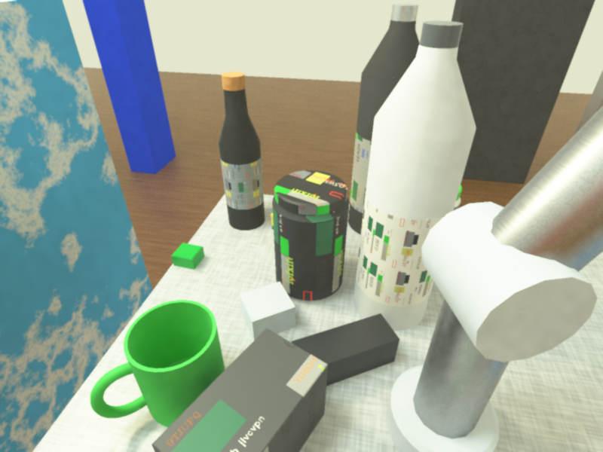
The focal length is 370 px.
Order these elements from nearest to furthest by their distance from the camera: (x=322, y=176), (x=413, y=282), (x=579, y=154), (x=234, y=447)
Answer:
(x=579, y=154)
(x=234, y=447)
(x=413, y=282)
(x=322, y=176)

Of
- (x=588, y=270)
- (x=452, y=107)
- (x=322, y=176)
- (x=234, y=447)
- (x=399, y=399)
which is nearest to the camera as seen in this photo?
(x=234, y=447)

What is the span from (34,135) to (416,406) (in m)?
0.624

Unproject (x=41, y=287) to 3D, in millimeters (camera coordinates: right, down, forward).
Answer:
(-421, 99, 600)

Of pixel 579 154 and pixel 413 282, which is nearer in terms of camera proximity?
pixel 579 154

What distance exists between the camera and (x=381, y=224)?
1.192ft

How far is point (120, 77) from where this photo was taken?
2152mm

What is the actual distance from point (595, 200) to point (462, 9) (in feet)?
7.195

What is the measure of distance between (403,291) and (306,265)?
11.1 cm

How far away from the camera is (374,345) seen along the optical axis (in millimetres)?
370

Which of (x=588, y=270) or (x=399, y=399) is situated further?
(x=588, y=270)

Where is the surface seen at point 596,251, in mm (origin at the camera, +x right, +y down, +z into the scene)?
(156, 14, 196)

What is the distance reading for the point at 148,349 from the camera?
1.166ft

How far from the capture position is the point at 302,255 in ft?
1.385

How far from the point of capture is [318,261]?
1.402 feet

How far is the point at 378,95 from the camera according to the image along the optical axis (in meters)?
0.463

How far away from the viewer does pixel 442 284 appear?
0.777 feet

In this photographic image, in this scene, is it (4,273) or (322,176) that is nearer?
(322,176)

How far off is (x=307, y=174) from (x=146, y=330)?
240 millimetres

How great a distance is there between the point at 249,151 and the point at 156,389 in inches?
12.88

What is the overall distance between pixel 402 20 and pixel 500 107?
6.787 feet

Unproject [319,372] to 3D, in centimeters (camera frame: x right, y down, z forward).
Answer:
(1.5, 11.8, 29.9)

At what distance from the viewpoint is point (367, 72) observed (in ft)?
1.539
